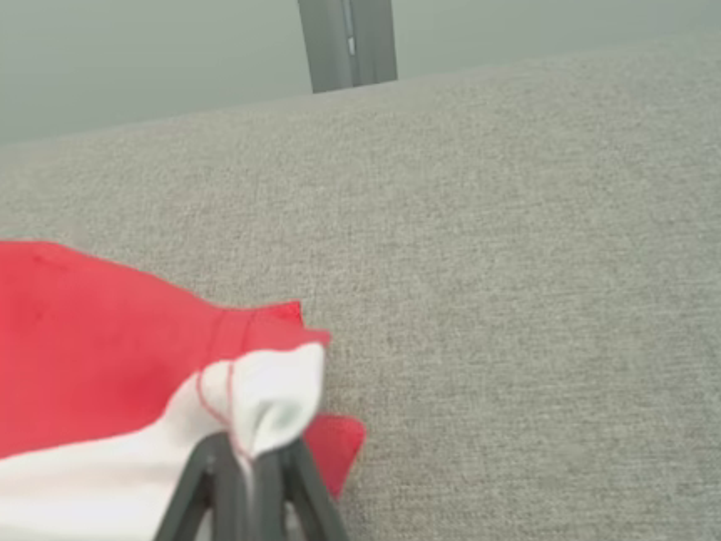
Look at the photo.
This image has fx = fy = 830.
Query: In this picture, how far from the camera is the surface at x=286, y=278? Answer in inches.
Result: 10.9
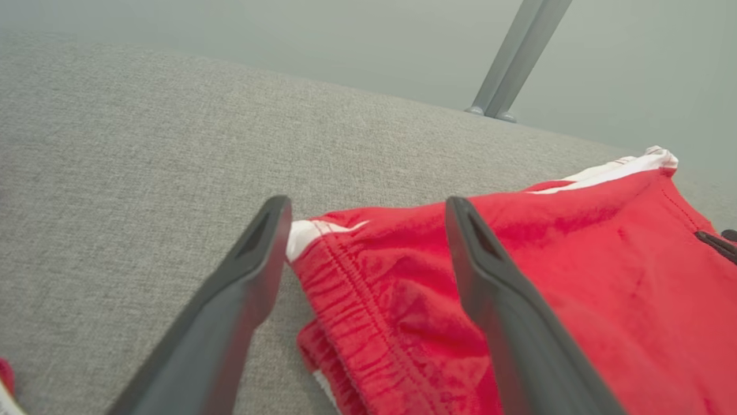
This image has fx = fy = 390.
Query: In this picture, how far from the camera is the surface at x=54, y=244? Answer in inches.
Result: 5.7
